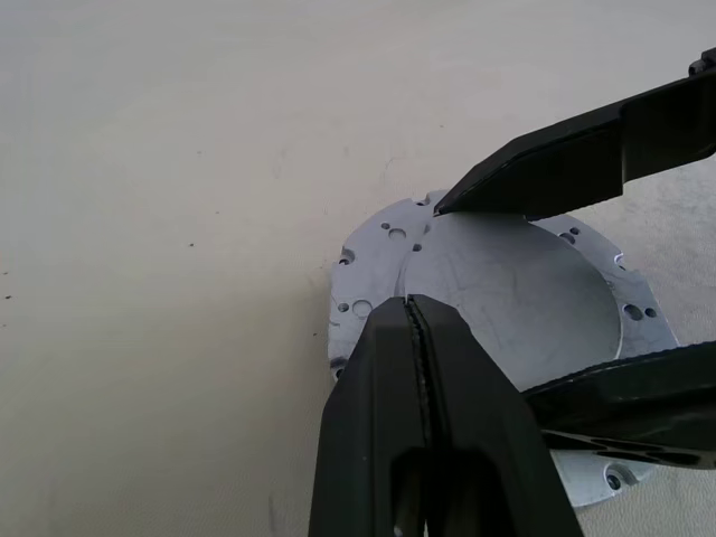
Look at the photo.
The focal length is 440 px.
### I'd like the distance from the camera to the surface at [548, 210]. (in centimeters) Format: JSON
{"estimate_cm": 13.0}

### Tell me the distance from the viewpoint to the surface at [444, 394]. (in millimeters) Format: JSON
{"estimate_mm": 61}

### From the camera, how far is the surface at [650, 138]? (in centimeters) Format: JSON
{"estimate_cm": 11.2}

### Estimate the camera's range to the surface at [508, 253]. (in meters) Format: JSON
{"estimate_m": 0.120}

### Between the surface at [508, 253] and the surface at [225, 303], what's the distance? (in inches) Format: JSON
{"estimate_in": 3.5}

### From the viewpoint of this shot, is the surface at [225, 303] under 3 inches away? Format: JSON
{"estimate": false}

